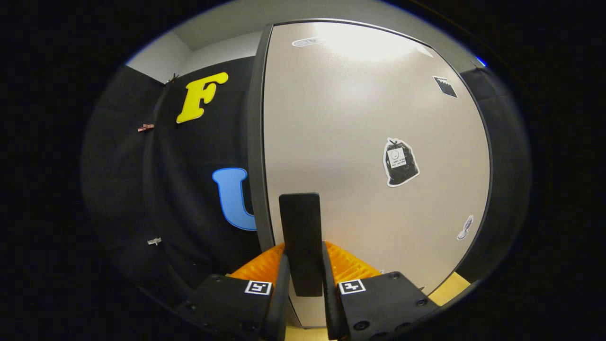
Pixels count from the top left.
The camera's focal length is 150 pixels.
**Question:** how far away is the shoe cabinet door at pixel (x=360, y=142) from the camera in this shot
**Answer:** That's 14.7 cm.

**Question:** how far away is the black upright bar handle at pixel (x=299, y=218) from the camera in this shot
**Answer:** That's 10.8 cm.

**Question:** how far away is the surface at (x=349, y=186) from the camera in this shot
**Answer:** That's 14.6 cm.

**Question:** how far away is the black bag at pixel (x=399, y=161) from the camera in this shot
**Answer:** That's 14.8 cm.

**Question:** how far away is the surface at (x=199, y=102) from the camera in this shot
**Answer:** That's 57.1 cm.

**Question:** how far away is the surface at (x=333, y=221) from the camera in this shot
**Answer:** That's 14.5 cm.

